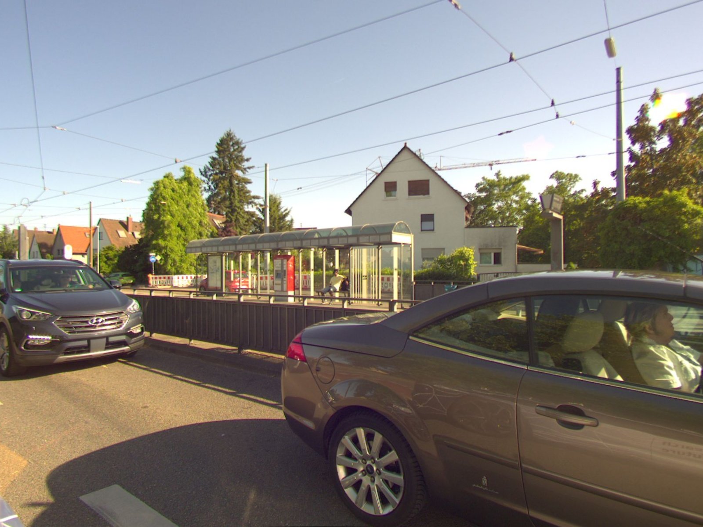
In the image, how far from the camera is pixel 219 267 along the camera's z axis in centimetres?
2249

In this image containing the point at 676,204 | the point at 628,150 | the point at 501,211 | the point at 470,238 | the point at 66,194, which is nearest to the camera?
the point at 676,204

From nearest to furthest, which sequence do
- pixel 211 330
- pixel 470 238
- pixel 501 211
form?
pixel 211 330, pixel 470 238, pixel 501 211

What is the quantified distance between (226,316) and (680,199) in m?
19.9

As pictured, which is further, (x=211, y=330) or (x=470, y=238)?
(x=470, y=238)

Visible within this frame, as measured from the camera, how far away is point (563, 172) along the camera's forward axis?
43750 millimetres

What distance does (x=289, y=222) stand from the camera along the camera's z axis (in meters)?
64.2

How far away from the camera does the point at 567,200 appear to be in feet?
142

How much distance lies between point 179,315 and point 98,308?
1.69 metres

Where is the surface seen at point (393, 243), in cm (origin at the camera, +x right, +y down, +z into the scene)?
(154, -70, 1630)

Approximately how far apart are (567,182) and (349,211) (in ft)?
70.2

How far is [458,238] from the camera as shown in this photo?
1408 inches

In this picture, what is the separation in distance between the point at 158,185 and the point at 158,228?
14.6 ft

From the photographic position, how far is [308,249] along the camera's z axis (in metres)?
18.7

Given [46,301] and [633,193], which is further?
[633,193]

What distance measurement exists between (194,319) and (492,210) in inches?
2144

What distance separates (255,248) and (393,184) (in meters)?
20.5

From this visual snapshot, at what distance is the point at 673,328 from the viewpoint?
8.82 ft

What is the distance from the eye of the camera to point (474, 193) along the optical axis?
59.5 metres

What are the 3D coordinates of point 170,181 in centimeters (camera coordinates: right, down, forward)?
(-2014, -884, 4742)

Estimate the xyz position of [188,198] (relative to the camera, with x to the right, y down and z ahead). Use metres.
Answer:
(-17.89, -6.97, 46.96)

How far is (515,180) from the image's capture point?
56.0m

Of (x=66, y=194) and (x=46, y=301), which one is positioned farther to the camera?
(x=66, y=194)
